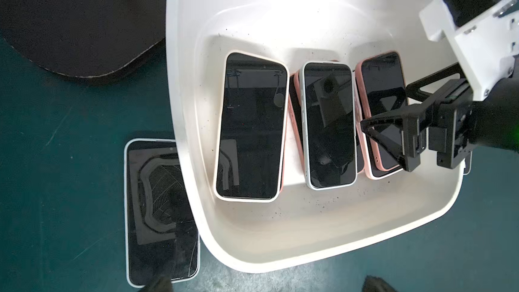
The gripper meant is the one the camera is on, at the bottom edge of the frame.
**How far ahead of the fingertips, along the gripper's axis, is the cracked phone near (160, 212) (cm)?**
11.9 centimetres forward.

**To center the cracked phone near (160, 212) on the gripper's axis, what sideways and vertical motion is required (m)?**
It's 0.119 metres left and 0.048 metres down.

